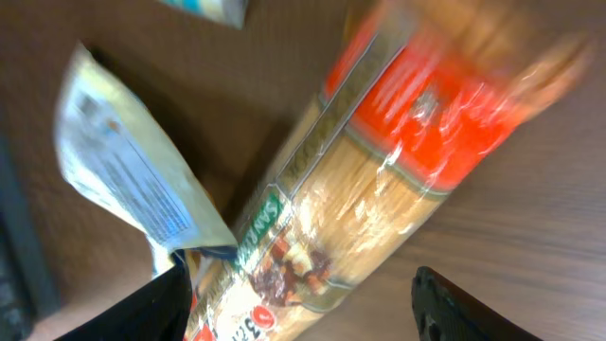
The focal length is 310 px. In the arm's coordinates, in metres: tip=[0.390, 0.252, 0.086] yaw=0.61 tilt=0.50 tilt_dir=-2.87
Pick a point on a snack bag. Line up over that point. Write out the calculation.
Snack bag: at (123, 166)
Where the gripper would land: (361, 210)
Error right in the image ~ -0.182 m
Error up in the image ~ 0.000 m
Image right, in the arm's axes = (cos(yaw), sin(yaw)) = (cos(0.61), sin(0.61)) = (0.820, 0.573)
Image up, in the arm's axes = (-sin(yaw), cos(yaw)) = (-0.573, 0.820)
Move = error right * image right + error up * image up = -0.182 * (0.820, 0.573) + 0.000 * (-0.573, 0.820) = (-0.149, -0.104) m
Goal = tip + move = (0.390, 0.252) + (-0.149, -0.104) = (0.241, 0.148) m
Length of the move = sqrt((-0.149)**2 + (-0.104)**2) = 0.182 m
Lined up to begin with (within 0.02 m)? 0.182 >= 0.02, so no
